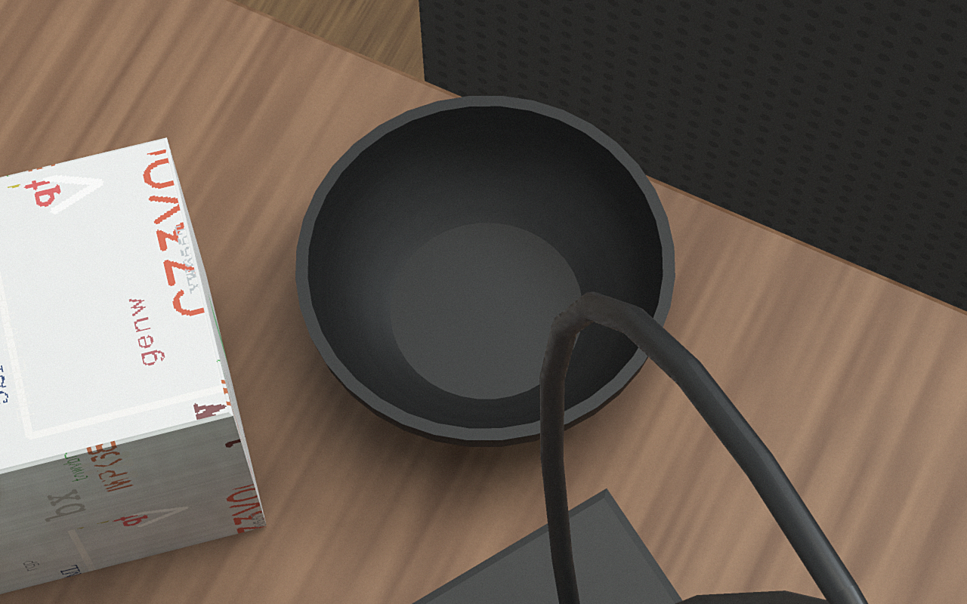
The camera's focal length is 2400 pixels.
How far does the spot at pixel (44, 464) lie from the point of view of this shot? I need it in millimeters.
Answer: 518 mm
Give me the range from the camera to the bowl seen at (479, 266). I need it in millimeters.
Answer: 615 mm
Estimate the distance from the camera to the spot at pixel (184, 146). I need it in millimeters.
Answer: 634 mm
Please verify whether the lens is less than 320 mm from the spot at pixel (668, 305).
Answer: no
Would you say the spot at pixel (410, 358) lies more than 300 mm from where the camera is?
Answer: yes
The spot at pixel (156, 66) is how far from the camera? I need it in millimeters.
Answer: 644 mm
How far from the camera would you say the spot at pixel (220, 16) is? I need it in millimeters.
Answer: 650 mm
